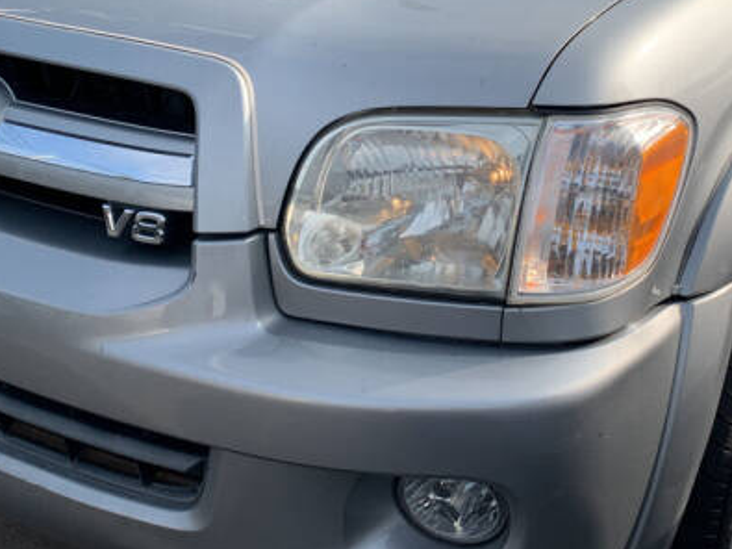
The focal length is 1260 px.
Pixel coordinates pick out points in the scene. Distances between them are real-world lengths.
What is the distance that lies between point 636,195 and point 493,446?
1.23 ft

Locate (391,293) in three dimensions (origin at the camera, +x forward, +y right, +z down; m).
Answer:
(1.66, 0.03, 0.02)

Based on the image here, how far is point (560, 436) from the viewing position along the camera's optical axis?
5.21 feet

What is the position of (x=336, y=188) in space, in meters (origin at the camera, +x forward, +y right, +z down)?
(1.67, -0.04, -0.11)

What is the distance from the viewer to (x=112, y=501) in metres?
1.84

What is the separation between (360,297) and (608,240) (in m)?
0.33

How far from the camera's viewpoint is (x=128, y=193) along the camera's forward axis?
68.8 inches

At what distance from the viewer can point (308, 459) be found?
5.36ft

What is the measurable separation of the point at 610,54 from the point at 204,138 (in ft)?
1.81

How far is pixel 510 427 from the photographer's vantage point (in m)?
1.58

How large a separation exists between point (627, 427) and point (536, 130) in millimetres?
403

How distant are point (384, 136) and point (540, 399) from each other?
0.40m

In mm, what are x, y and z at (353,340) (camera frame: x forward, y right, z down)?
(1671, -16, 85)

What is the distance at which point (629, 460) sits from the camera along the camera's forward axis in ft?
5.49

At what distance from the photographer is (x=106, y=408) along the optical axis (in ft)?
5.74

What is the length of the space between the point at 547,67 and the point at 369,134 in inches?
9.8

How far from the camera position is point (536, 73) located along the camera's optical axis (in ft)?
5.34

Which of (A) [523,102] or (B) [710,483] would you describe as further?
(B) [710,483]

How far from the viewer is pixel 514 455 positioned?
5.21 ft
